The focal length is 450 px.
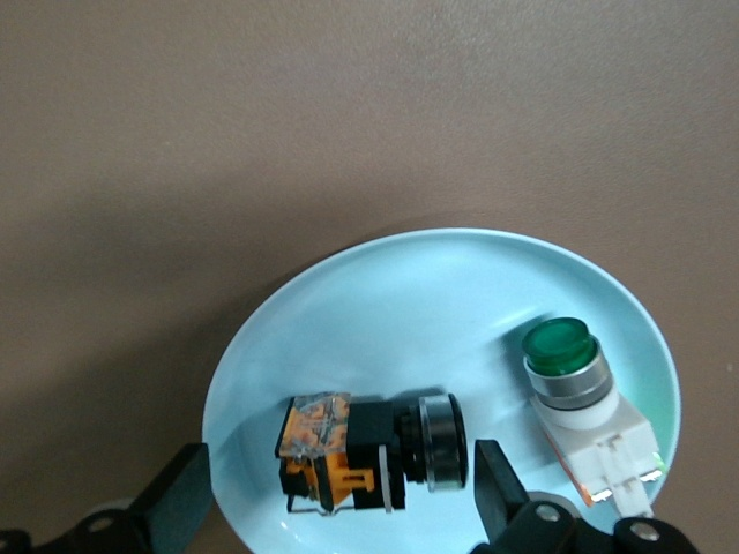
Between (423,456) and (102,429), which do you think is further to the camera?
(102,429)

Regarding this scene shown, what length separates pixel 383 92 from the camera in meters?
0.145

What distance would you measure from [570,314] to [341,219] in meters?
0.092

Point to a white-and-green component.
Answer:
(576, 398)

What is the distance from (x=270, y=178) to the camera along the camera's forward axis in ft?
0.503

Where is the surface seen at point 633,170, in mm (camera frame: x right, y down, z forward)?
(91, -39, 155)

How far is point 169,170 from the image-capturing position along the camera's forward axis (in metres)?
0.152

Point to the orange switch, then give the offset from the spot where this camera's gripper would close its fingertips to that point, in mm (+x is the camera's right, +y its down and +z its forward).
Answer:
(367,453), offset (8, -4, -11)

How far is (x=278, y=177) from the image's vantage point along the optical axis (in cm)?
15.3

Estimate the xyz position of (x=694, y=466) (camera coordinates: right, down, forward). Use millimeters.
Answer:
(146, 84, 202)

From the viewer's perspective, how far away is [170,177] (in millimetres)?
153

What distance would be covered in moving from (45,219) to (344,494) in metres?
0.144

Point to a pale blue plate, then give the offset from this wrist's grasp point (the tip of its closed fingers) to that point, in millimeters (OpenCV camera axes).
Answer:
[381,312], offset (13, -51, 4)

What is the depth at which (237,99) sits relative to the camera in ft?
0.474

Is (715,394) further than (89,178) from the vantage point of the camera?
Yes

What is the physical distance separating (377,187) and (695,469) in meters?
0.194

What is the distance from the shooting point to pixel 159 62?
14.0 centimetres

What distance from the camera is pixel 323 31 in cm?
13.8

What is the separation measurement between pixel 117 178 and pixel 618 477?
202 millimetres

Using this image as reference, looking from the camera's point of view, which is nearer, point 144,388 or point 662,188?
point 662,188
